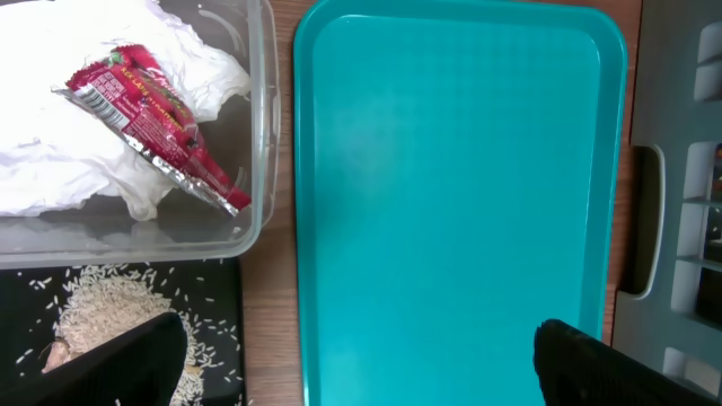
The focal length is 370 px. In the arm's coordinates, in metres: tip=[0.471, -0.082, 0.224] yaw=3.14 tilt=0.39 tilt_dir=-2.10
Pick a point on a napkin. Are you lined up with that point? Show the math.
Napkin: at (67, 168)
Spot straight below the gripper: (308, 212)
Offset right in the picture: about -0.170 m
Offset up in the picture: about 0.038 m
Picture right, in the arm's axes = (cos(yaw), sin(yaw)) = (cos(3.14), sin(3.14)) = (-1.000, 0.002)
Picture up, in the arm's axes = (-sin(yaw), cos(yaw)) = (-0.002, -1.000)
Move = offset right * picture right + offset up * picture up = -0.170 * (-1.000, 0.002) + 0.038 * (-0.002, -1.000) = (0.170, -0.038) m
Goal = tip + move = (0.471, -0.082) + (0.170, -0.038) = (0.641, -0.120) m
Distance to move = sqrt(0.170^2 + (-0.038)^2) = 0.174 m
Lined up (within 0.02 m)? 0.174 >= 0.02, so no
